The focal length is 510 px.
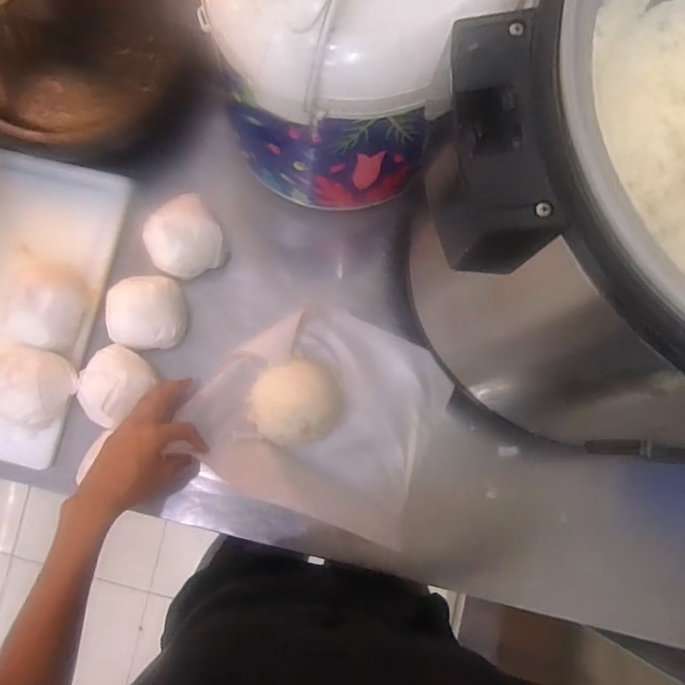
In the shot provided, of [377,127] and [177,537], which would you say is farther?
[177,537]

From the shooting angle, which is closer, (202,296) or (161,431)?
(161,431)

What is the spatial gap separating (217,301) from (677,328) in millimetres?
430

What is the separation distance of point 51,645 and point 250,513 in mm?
225

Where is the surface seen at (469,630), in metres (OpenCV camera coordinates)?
(0.270, 0.648, 1.137)

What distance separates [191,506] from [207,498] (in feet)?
0.064

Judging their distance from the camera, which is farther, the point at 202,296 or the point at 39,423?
the point at 202,296

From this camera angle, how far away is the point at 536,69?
0.306 metres

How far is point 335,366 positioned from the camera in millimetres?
569

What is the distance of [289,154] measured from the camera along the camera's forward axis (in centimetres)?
49.4

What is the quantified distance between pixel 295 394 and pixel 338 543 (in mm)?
168

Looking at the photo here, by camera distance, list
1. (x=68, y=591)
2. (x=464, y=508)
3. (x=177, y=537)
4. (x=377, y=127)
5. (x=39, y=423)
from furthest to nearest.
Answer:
(x=177, y=537) → (x=464, y=508) → (x=39, y=423) → (x=377, y=127) → (x=68, y=591)

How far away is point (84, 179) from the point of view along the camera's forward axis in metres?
0.561

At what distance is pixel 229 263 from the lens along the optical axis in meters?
0.594

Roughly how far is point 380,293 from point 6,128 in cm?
44.3

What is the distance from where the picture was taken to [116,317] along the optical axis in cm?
52.0

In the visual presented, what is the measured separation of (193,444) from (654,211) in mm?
443

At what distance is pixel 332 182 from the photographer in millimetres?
528

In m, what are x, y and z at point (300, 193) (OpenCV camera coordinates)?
(-0.053, -0.154, 0.562)

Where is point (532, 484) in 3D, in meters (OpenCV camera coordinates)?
(0.194, 0.156, 0.576)

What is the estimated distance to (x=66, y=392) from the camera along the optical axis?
49.9 cm

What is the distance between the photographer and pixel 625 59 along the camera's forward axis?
469 mm

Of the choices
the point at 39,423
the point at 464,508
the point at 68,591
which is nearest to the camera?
the point at 68,591
